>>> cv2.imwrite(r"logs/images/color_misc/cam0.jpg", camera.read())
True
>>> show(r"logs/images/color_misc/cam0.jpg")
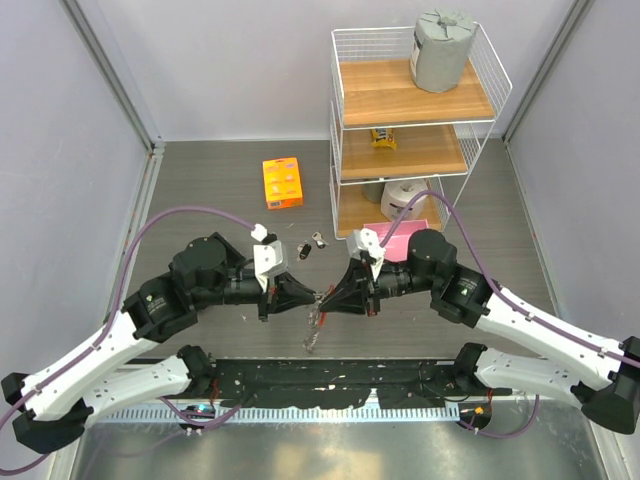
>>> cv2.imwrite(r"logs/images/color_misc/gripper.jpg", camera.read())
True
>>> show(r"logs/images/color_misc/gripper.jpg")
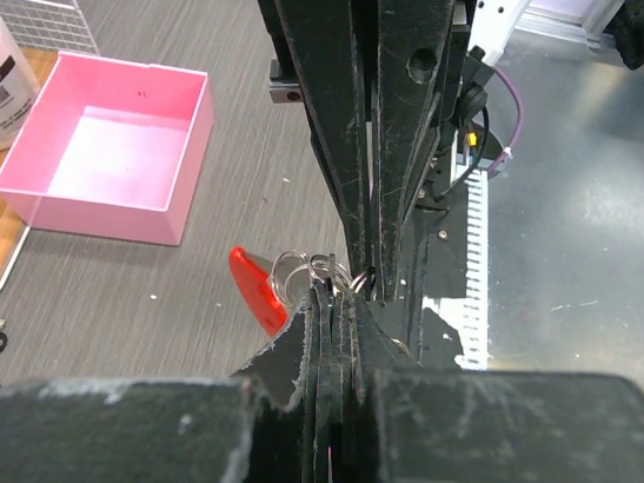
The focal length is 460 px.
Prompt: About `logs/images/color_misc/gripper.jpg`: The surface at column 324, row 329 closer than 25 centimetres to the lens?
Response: yep

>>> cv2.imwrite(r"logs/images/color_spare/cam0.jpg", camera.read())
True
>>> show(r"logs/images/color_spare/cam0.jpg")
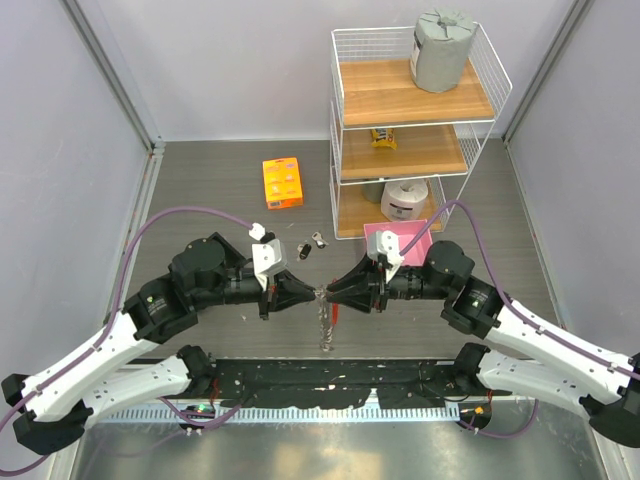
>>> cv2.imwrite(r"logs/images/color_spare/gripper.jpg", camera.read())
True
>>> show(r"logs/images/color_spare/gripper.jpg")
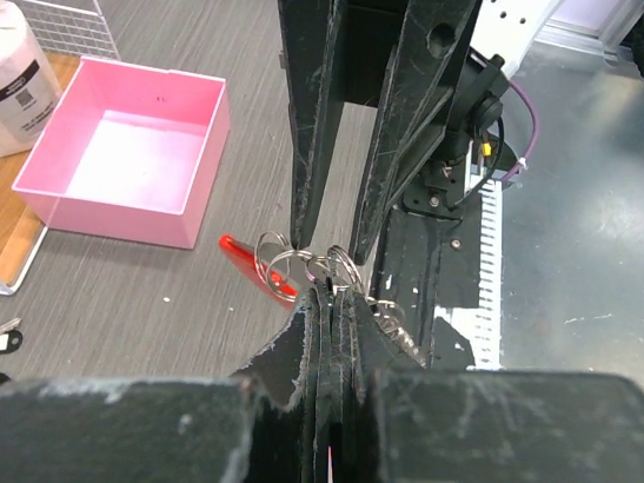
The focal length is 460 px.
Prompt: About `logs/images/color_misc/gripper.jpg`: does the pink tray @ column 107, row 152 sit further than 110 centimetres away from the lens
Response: nope

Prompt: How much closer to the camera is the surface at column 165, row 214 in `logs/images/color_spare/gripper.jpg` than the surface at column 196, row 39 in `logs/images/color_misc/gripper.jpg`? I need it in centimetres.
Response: 19.2 centimetres

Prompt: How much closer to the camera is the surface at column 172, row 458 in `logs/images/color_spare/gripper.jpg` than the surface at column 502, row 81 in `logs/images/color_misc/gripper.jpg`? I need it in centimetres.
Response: 59.4 centimetres

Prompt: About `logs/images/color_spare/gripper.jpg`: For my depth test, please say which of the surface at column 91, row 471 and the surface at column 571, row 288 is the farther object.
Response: the surface at column 571, row 288

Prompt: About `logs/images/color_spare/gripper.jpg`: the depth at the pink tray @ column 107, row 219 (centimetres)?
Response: around 43.5 centimetres

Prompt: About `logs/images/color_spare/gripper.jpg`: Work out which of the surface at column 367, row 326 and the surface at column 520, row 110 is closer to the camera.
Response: the surface at column 367, row 326

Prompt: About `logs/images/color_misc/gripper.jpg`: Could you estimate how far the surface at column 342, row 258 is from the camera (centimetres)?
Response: around 48.2 centimetres

